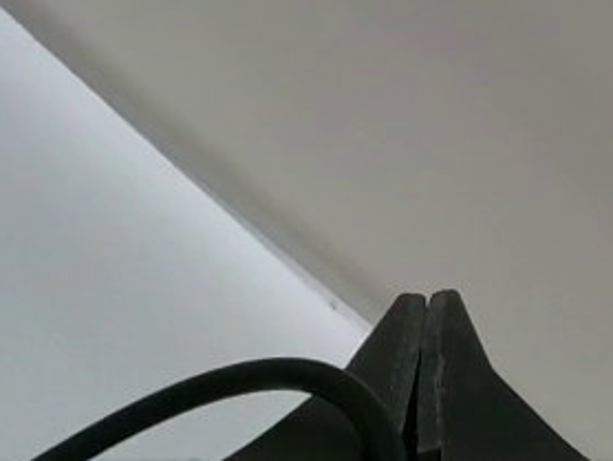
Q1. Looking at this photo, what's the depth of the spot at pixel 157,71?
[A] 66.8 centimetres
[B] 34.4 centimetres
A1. A

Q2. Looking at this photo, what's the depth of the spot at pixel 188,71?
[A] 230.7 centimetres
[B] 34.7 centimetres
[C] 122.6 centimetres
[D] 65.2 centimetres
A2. D

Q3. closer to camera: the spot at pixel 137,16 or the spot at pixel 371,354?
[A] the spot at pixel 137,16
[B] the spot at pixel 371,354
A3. B

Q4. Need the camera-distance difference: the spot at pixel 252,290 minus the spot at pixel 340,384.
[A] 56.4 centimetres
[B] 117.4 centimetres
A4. A

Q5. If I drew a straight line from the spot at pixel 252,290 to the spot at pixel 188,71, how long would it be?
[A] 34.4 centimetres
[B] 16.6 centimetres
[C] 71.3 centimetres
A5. B

